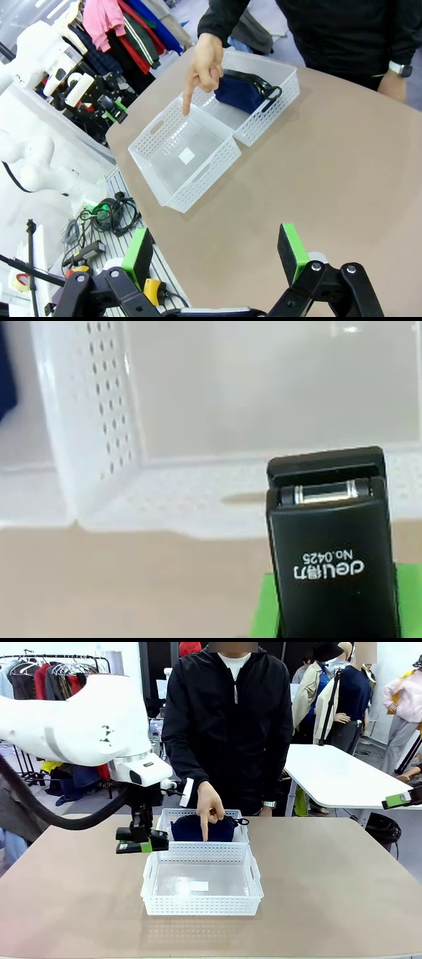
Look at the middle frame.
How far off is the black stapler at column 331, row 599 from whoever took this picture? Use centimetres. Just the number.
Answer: 10.8
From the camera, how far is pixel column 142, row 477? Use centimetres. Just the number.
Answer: 32.9
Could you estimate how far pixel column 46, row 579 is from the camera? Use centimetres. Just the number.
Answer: 40.9
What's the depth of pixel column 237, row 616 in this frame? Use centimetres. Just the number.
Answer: 37.3
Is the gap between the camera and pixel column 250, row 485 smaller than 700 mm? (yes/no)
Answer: yes
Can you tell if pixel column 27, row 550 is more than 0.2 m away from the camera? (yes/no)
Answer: yes
